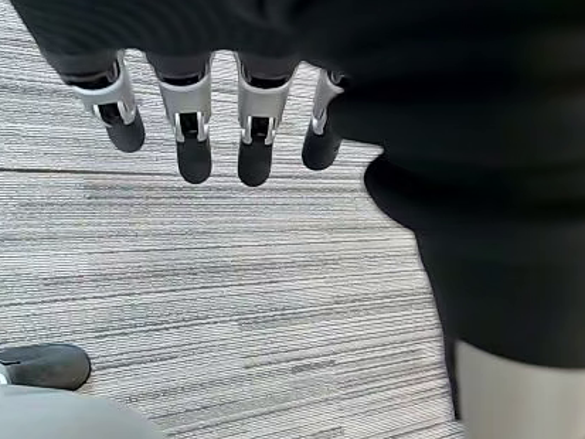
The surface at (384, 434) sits 70.9 cm from the camera.
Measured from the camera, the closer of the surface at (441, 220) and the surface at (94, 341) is the surface at (441, 220).
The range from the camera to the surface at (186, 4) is 7.3 cm.
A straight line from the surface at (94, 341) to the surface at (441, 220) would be 53.8 cm long.
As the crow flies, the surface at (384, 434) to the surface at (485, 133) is 74.8 cm.
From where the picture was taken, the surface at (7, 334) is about 47.1 cm away.
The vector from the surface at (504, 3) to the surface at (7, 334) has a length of 56.6 cm.
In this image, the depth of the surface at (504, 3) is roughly 5.0 cm.
